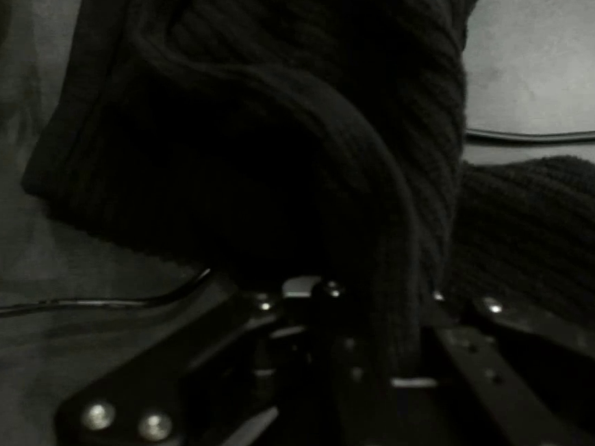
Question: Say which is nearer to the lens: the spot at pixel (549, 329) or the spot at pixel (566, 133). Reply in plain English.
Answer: For the spot at pixel (549, 329) versus the spot at pixel (566, 133), closer to the camera is the spot at pixel (549, 329).

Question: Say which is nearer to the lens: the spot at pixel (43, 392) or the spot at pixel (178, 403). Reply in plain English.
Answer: For the spot at pixel (43, 392) versus the spot at pixel (178, 403), closer to the camera is the spot at pixel (178, 403).

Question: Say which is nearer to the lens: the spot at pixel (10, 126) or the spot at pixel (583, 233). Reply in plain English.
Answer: For the spot at pixel (10, 126) versus the spot at pixel (583, 233), closer to the camera is the spot at pixel (583, 233).

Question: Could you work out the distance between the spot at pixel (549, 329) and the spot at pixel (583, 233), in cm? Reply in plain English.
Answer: A string stretched from the spot at pixel (549, 329) to the spot at pixel (583, 233) would measure 8.7 cm.

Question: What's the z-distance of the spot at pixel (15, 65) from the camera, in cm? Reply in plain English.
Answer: The distance between the lens and the spot at pixel (15, 65) is 22.5 cm.

